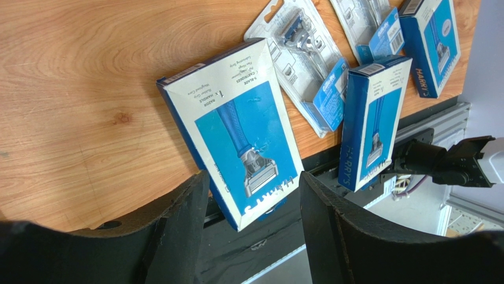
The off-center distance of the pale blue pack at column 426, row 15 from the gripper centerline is 0.264 m to the right.
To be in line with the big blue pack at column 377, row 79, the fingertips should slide 0.156 m to the right.
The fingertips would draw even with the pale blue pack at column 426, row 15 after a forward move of 0.328 m.
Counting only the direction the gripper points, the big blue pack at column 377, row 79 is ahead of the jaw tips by 0.196 m.
